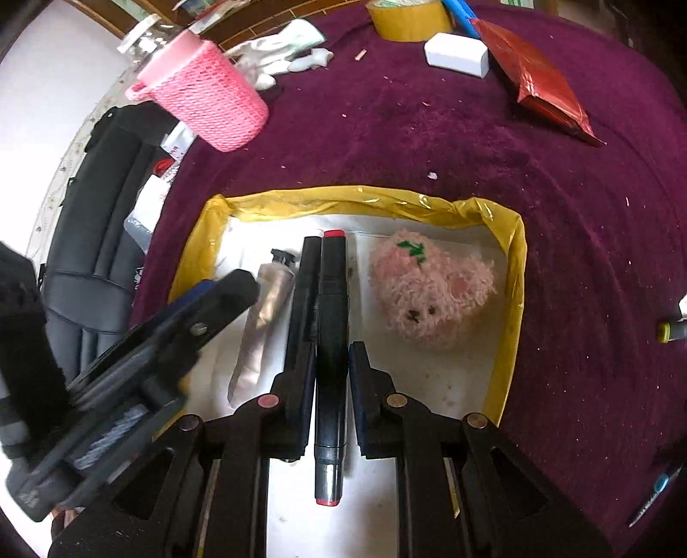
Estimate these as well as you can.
> Point (314, 292) — depth? [cm]
14.4 cm
> Check: point (345, 219) nearer than 10 cm to camera?
Nope
> What's the depth to point (162, 268)? [cm]
24.8 cm
